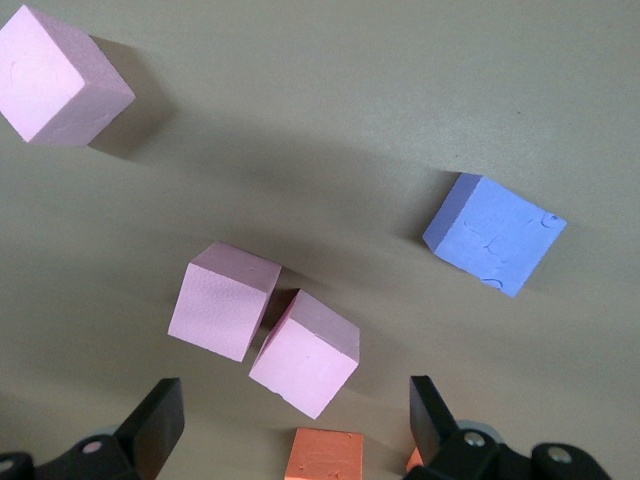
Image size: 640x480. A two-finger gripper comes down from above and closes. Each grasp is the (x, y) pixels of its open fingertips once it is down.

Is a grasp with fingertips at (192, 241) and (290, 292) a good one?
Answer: Yes

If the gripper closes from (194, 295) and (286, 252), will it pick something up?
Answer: No

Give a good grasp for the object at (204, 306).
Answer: [[178, 282], [287, 304]]

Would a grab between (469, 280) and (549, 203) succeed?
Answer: Yes

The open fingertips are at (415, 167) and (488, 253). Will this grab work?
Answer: No

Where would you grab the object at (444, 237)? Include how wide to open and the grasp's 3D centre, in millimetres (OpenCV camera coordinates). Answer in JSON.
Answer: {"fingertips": [[451, 270], [515, 184]], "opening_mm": 75, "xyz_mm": [115, -9, 277]}

